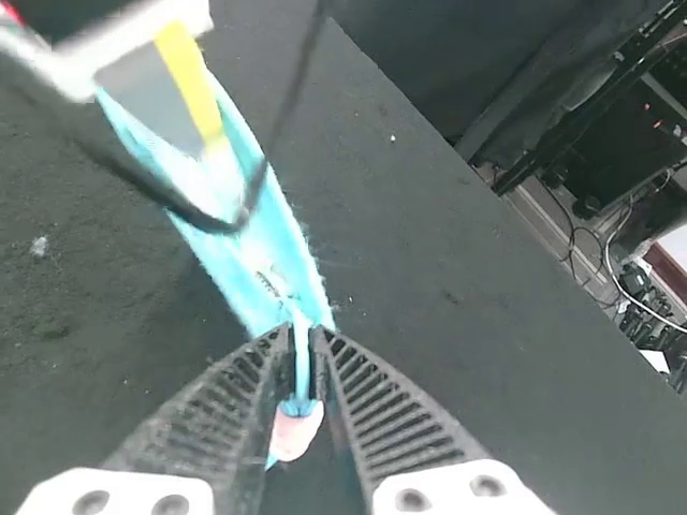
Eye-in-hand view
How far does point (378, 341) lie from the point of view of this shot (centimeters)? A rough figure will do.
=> I'd say 36 cm.
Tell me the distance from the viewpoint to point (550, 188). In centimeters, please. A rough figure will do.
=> 164 cm.
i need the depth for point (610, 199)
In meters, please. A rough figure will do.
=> That's 1.55 m.
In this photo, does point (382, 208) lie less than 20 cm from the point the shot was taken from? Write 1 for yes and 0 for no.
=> 0
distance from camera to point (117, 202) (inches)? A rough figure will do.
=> About 13 in from the camera.
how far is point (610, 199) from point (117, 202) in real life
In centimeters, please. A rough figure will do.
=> 157 cm or so.
